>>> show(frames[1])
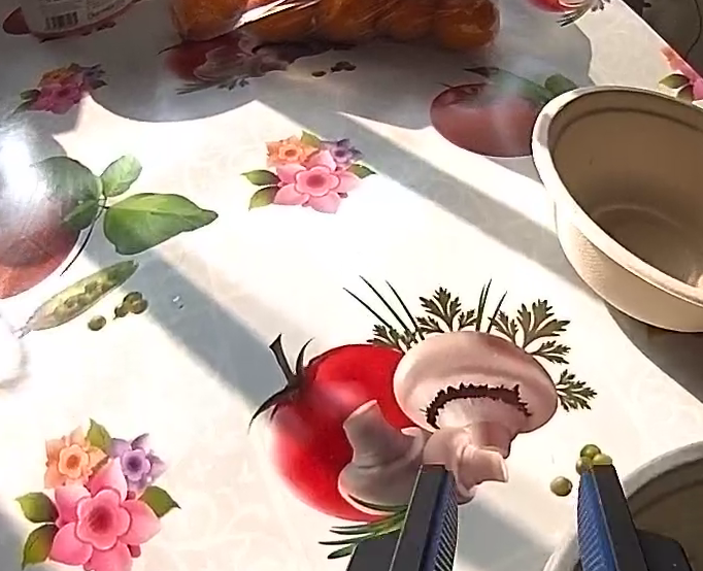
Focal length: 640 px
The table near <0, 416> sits 21 cm from the camera.
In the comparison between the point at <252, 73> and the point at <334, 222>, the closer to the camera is the point at <334, 222>.
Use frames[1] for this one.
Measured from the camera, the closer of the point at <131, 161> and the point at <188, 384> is the point at <188, 384>.
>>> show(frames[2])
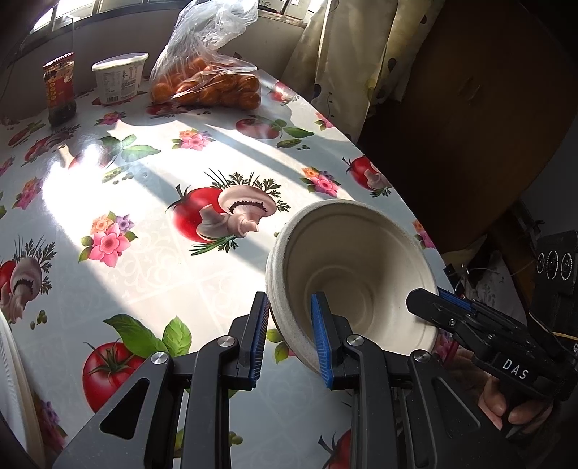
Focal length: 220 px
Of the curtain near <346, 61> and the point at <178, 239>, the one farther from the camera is the curtain near <346, 61>.
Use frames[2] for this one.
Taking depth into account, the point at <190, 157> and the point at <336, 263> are 20 cm apart.
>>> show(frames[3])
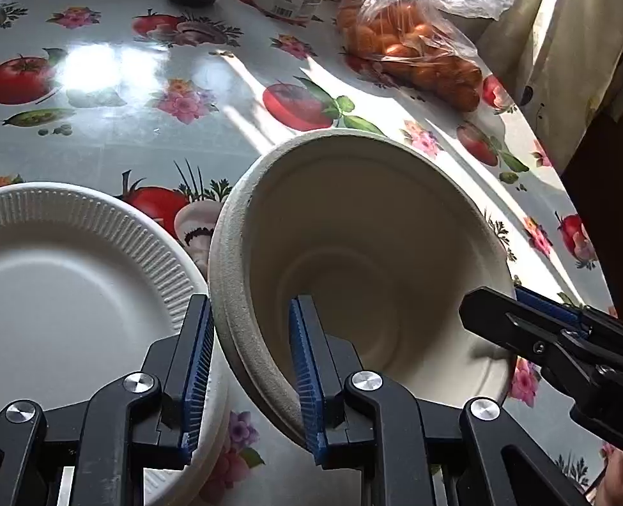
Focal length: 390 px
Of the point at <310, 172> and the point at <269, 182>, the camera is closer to the point at <269, 182>.
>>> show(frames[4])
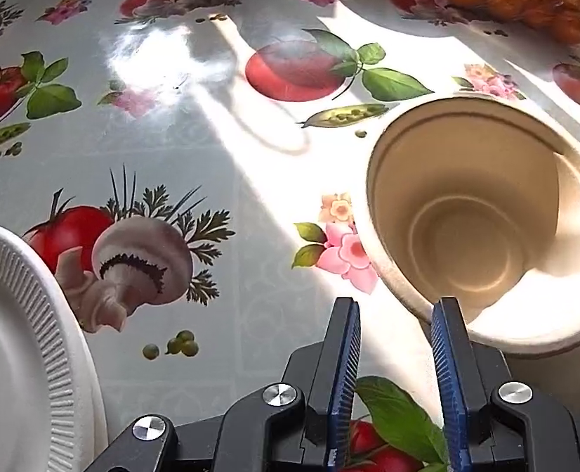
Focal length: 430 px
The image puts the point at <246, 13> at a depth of 32 cm.
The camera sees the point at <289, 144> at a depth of 24 cm.
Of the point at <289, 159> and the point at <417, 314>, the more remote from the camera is the point at <289, 159>.
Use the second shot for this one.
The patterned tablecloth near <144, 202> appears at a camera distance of 18 cm.
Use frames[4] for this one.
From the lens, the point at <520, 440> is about 6 cm away.
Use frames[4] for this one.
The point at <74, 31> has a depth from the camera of 31 cm.
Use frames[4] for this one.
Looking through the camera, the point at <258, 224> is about 22 cm away.
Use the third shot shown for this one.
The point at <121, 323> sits 17 cm from the camera.
